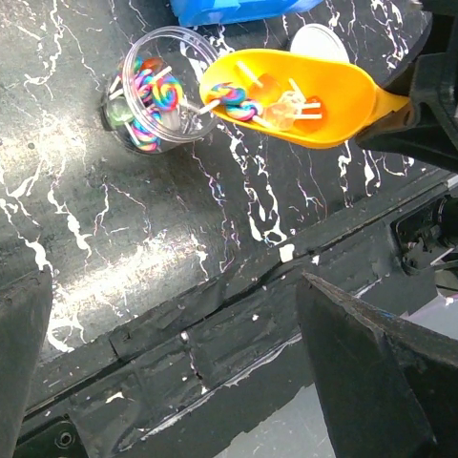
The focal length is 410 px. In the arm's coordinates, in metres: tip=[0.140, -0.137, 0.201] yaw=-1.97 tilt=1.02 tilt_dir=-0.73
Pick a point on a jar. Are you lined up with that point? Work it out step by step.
Jar: at (154, 116)
Where the gripper would land if lowered vertically: (60, 267)
Error right in the image ≈ 0.058 m
Error up in the image ≈ 0.113 m
Image right, in the arm's axes = (cos(yaw), sin(yaw)) = (cos(-1.97), sin(-1.97)) = (-0.389, -0.921)
Image up, in the arm's axes = (-sin(yaw), cos(yaw)) = (0.921, -0.389)
Move = error right × image right + error up × image up = 0.058 × (-0.389, -0.921) + 0.113 × (0.921, -0.389) = (0.082, -0.097) m
New position = tip + move = (0.140, -0.137) + (0.082, -0.097) = (0.222, -0.234) m
Length of the move = √(0.082² + (-0.097)²) = 0.127 m
Lined up (within 0.02 m)? 0.127 ≥ 0.02, so no
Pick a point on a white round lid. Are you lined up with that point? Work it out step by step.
White round lid: at (316, 42)
Where the gripper would land if lowered vertically: (60, 267)
Error right in the image ≈ 0.262 m
Error up in the image ≈ 0.239 m
Image right, in the arm's axes = (cos(yaw), sin(yaw)) = (cos(-1.97), sin(-1.97)) = (-0.389, -0.921)
Image up, in the arm's axes = (-sin(yaw), cos(yaw)) = (0.921, -0.389)
Move = error right × image right + error up × image up = 0.262 × (-0.389, -0.921) + 0.239 × (0.921, -0.389) = (0.118, -0.334) m
New position = tip + move = (0.140, -0.137) + (0.118, -0.334) = (0.258, -0.471) m
Length of the move = √(0.118² + (-0.334)²) = 0.354 m
Lined up (within 0.02 m)? 0.354 ≥ 0.02, so no
